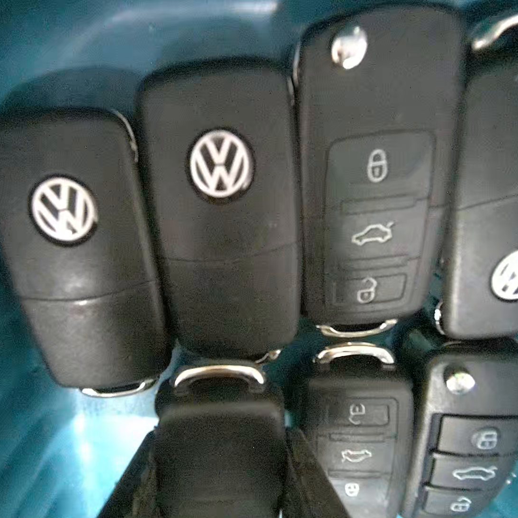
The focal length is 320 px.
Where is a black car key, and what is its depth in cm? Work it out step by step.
Pixel: (58, 164)
Edge pixels: (48, 111), (98, 388)
Span in the image = √((98 − 48)² + (388 − 111)²) = 281 px
True span ≈ 5.9 cm
Distance = focal length × true span ÷ span in the image = 320 × 5.9 ÷ 281 = 6.7 cm
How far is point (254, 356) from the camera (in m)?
0.086
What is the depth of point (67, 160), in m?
0.062
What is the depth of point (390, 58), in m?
0.058
